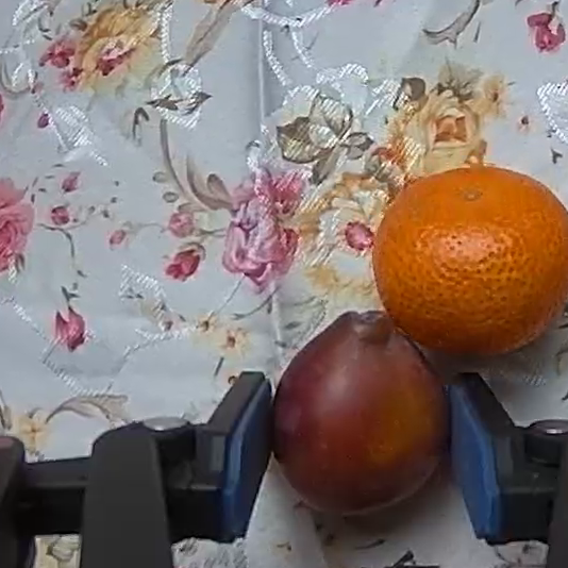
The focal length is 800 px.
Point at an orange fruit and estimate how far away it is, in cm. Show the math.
Position in the image: (475, 251)
Edge pixels: (476, 167), (476, 353)
Size in the image = 353 - 167 = 186 px
Real size ~ 3.5 cm
Distance = focal length * real size / size in the image = 800 * 3.5 / 186 = 15.1 cm
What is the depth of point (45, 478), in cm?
8.6
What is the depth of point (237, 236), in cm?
17.8
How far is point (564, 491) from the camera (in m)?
0.08
